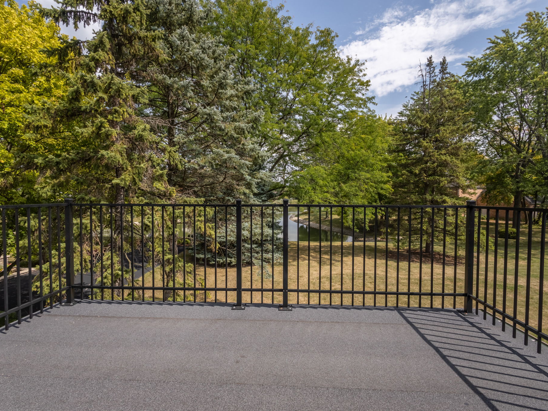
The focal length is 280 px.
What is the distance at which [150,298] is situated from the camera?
23.0 ft

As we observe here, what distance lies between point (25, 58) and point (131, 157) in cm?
477

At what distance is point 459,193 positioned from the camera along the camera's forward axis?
17855 mm

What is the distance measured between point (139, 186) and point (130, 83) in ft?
8.64

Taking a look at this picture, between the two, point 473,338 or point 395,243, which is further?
point 395,243

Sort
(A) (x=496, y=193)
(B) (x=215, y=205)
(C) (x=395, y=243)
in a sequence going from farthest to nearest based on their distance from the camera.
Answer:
1. (A) (x=496, y=193)
2. (C) (x=395, y=243)
3. (B) (x=215, y=205)

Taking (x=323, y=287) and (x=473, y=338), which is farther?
(x=323, y=287)

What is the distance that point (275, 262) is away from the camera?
35.4 ft

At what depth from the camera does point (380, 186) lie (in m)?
11.6

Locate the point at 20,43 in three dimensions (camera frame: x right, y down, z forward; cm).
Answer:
(-684, -436, 743)

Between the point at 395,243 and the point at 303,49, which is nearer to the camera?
the point at 303,49

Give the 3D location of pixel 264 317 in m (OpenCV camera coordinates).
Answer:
(-0.10, 1.13, 2.80)

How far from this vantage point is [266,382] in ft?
5.90

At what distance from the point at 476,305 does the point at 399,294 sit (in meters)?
0.92

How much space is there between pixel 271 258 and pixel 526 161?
1619 cm

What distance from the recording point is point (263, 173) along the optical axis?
9.20 metres

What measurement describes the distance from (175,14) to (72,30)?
3560 mm

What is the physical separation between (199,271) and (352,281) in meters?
7.72

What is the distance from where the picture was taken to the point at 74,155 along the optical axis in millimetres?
6391

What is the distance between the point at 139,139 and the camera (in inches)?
259

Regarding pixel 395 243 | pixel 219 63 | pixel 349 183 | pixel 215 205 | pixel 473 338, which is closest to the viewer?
pixel 473 338

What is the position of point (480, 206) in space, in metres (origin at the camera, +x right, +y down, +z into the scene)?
(2.04, 0.01, 2.78)

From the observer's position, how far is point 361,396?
66.4 inches
